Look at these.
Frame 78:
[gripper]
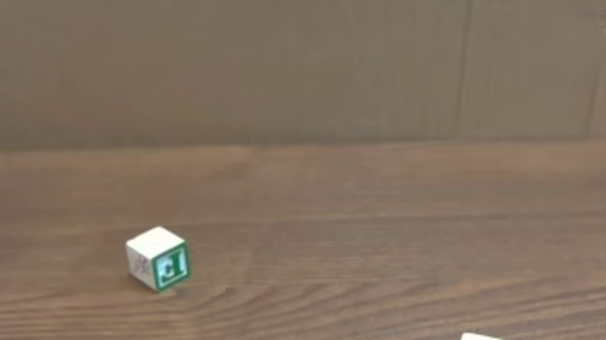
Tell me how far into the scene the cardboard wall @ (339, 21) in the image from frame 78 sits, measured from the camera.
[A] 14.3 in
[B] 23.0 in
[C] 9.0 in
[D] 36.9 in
B
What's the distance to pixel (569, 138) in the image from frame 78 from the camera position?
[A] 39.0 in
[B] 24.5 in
B
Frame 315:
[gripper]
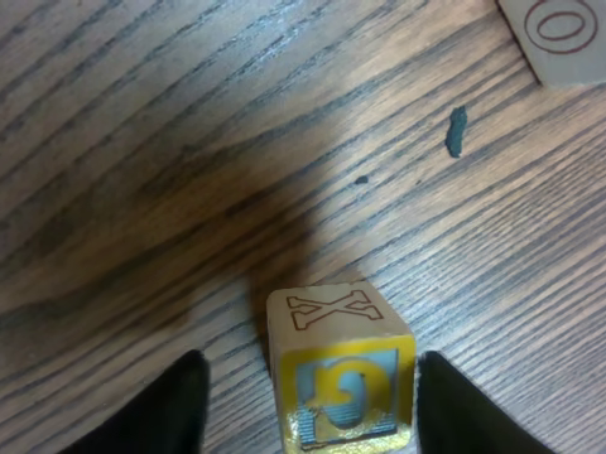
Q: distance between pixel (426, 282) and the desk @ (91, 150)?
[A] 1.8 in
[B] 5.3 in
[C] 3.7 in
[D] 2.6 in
C
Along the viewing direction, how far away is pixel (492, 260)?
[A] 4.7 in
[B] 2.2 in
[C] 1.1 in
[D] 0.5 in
A
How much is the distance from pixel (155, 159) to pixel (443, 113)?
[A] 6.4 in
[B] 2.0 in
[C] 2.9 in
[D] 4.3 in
C
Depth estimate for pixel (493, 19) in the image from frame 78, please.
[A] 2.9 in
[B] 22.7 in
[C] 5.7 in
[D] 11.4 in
B
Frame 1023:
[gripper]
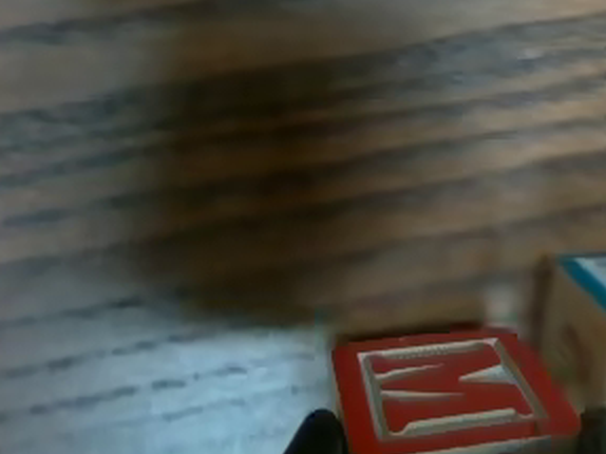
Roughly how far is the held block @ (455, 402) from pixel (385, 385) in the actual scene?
0.4 in
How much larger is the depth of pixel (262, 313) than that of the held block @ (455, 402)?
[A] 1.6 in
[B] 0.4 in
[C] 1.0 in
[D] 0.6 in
C
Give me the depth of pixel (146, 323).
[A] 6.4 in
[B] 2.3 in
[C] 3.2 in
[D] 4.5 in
D
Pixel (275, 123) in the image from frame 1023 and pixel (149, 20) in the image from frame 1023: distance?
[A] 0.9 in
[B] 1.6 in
A
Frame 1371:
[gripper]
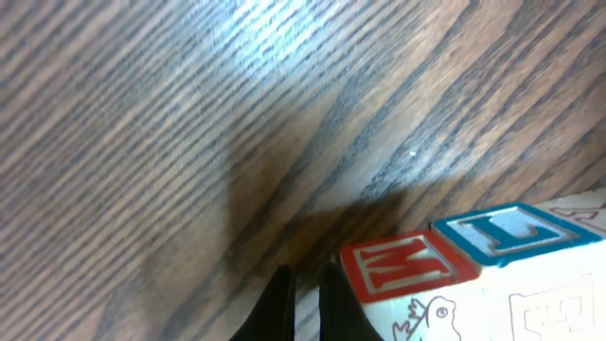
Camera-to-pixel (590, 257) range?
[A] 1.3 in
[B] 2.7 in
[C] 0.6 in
B
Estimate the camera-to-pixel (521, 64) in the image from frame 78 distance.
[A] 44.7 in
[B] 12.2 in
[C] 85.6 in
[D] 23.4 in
D
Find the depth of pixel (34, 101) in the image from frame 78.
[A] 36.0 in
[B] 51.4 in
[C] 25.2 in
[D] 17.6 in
C
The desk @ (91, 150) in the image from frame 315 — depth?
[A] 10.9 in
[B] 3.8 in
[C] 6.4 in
B
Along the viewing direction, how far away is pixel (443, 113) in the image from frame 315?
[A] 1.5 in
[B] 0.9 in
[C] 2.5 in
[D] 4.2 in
D
